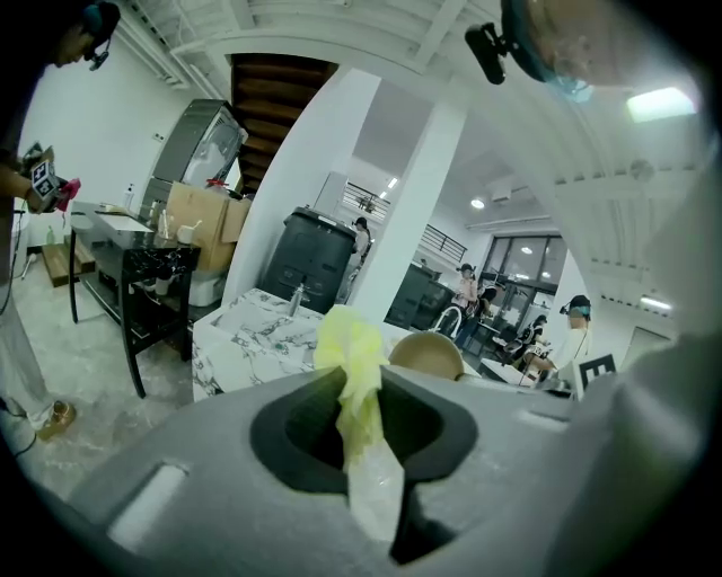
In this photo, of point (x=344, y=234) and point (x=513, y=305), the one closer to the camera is point (x=344, y=234).
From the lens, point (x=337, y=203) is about 2.40 metres away.
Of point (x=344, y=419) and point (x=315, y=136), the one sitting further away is point (x=315, y=136).
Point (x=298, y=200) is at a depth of 1.52 metres.
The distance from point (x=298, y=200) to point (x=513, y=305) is 6.57 metres.
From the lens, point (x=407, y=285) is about 1.38 metres away.
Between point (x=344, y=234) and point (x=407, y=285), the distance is 0.65 metres.
